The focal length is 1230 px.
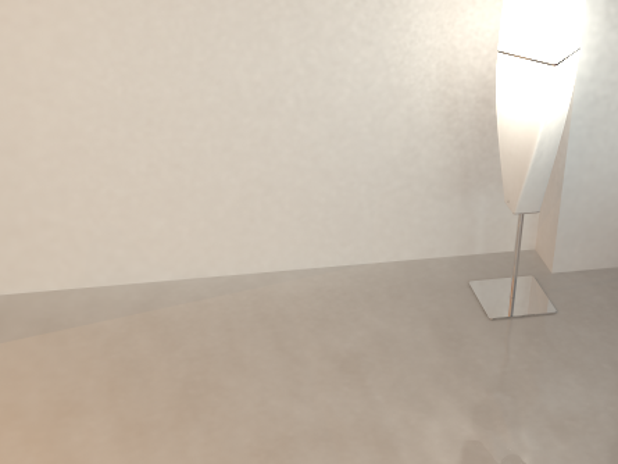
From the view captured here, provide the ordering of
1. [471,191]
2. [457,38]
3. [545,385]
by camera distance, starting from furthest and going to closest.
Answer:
1. [471,191]
2. [457,38]
3. [545,385]

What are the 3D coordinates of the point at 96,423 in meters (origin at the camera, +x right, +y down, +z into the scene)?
(-0.69, 0.63, 4.16)

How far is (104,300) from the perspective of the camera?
482 centimetres

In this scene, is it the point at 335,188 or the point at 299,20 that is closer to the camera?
the point at 299,20

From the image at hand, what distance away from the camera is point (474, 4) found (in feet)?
15.1

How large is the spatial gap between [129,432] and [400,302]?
4.07 feet

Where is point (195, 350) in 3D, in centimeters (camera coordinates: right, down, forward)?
(-41, 43, 453)

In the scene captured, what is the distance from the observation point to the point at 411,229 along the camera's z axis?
5.05m

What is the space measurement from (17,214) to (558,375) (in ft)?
6.85

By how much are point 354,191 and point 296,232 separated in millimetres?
288

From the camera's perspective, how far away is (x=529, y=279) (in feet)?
16.3

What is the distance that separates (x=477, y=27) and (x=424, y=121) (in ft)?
1.40

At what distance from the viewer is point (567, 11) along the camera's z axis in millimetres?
4182

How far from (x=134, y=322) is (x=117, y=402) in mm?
485

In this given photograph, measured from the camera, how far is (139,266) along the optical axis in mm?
4895

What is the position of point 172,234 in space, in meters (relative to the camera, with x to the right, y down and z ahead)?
(-0.53, 0.01, 4.85)

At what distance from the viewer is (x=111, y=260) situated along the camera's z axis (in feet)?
16.0

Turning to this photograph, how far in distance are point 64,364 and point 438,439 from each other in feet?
4.43

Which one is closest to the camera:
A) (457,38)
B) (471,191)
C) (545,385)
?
(545,385)

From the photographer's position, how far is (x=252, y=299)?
484cm

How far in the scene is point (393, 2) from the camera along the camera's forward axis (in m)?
4.55

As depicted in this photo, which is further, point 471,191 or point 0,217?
point 471,191

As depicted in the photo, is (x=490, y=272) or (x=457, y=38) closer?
(x=457, y=38)
